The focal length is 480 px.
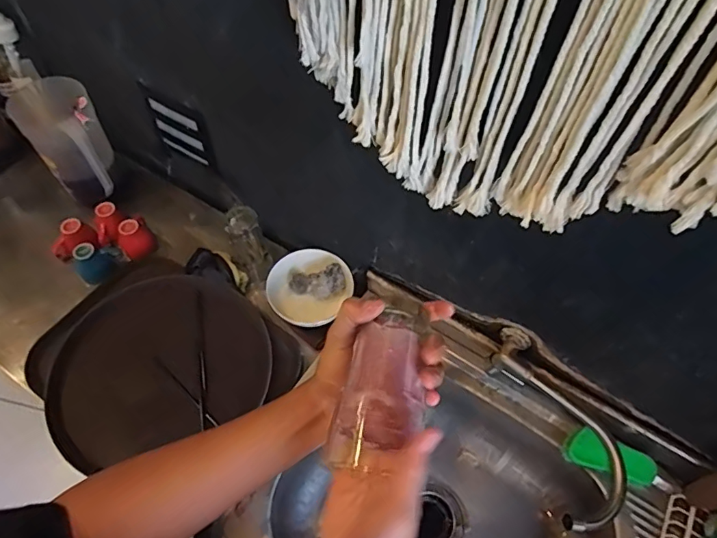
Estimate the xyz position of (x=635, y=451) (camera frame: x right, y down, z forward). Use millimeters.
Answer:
(409, 270, 708)

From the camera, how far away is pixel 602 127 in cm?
35.8

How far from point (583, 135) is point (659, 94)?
0.186 feet

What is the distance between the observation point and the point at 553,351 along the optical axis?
70.4 cm

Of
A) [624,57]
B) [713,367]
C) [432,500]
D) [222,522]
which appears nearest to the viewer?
[624,57]

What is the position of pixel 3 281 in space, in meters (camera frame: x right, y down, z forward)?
(-0.644, 0.023, 0.867)

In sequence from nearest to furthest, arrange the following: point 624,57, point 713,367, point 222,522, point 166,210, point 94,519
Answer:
point 624,57, point 94,519, point 713,367, point 222,522, point 166,210

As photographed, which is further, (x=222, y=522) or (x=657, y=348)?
(x=222, y=522)

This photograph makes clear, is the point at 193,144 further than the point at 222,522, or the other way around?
the point at 193,144

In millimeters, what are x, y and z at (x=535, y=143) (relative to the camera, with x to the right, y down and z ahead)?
(150, -107, 406)

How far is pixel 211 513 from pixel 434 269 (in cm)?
46.2

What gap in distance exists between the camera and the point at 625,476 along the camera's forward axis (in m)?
0.676

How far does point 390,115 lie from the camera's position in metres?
0.471

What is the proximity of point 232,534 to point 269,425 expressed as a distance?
0.359 meters

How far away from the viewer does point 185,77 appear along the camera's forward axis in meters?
0.759

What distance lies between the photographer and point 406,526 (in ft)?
1.051

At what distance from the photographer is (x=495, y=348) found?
74.6 cm

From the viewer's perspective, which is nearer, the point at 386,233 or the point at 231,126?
the point at 386,233

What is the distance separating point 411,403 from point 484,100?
10.10 inches

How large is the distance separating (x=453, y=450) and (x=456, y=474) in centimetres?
4.1

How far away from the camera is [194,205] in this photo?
3.230ft

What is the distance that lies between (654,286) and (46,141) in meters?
0.966

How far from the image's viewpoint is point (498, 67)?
1.244 feet
